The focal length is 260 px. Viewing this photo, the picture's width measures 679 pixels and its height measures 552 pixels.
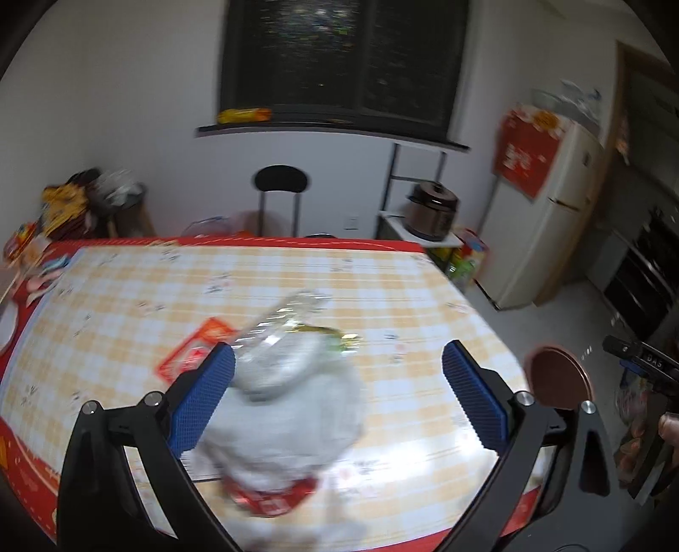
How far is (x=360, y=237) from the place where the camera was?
170.8cm

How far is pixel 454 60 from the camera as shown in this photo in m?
1.150

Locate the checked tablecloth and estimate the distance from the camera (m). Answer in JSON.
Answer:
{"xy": [425, 306], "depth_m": 0.512}

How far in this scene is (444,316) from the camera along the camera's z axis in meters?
0.486

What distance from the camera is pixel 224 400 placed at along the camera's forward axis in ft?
0.637

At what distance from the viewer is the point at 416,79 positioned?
1225 millimetres

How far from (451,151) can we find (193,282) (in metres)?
1.591

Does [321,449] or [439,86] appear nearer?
[321,449]

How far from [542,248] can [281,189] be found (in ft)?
5.124

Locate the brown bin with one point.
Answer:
(558, 378)

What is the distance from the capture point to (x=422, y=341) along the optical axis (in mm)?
441

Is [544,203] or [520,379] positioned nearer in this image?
[520,379]

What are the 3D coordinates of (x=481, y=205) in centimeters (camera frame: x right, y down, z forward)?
(108.5, -51.1, 175.3)

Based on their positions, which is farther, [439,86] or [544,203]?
[439,86]

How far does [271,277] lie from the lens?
20.97 inches

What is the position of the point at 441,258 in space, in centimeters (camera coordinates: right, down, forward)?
(64.6, -8.9, 157.7)

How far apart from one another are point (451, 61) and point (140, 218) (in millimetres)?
2094

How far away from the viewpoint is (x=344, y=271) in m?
0.576

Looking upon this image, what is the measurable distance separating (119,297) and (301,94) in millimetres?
1262
